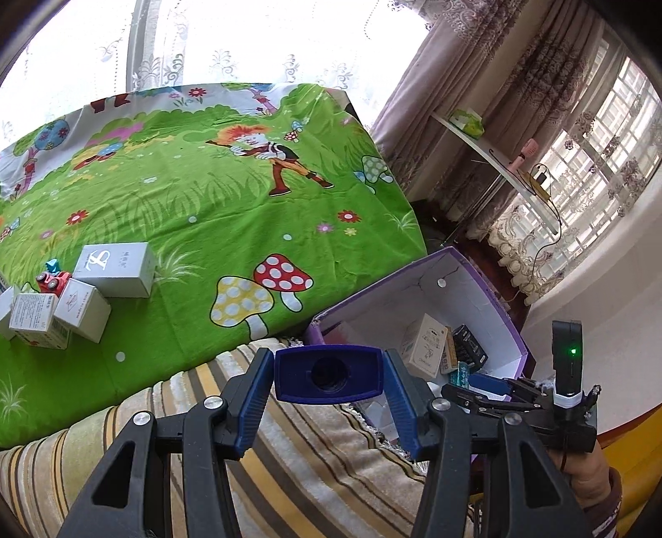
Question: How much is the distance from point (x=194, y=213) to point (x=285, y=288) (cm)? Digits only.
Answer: 15.2

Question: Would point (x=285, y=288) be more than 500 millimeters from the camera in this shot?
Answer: Nope.

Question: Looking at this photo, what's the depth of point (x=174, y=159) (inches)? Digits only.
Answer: 13.3

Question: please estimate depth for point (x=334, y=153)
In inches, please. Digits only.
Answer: 17.4

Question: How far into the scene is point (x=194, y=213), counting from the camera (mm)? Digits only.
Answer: 282

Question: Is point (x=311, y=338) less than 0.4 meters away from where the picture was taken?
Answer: Yep.

